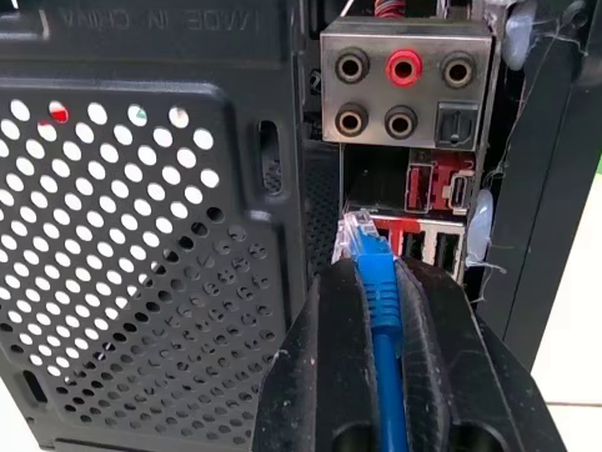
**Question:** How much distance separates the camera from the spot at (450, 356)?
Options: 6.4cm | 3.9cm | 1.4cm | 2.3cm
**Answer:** 6.4cm

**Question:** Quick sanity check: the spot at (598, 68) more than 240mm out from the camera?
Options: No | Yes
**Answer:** No

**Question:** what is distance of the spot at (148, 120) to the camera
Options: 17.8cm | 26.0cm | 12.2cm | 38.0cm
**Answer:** 12.2cm

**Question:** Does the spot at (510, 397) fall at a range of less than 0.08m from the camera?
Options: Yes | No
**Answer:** Yes

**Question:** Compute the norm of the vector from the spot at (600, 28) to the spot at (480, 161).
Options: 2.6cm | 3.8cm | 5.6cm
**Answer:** 3.8cm

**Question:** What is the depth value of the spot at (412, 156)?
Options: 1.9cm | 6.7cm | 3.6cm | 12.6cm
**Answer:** 12.6cm

